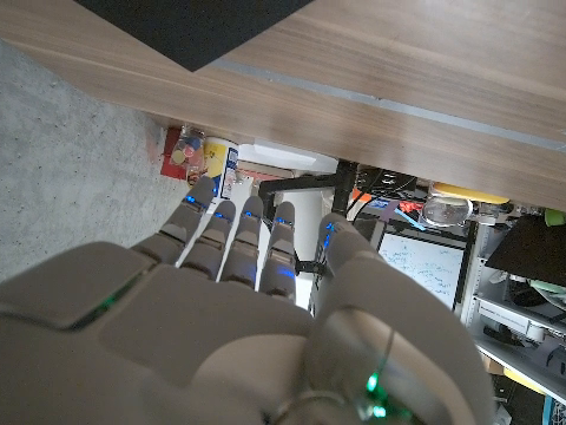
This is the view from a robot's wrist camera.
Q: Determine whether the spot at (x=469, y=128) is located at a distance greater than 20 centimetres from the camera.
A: yes
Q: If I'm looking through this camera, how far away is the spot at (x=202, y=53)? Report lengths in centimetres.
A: 19.5 centimetres
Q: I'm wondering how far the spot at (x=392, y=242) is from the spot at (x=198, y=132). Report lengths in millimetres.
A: 1771 millimetres
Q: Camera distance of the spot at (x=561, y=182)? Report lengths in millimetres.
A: 390 millimetres
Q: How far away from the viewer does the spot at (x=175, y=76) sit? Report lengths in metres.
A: 0.326 metres
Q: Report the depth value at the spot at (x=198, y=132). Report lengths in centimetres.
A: 75.4 centimetres
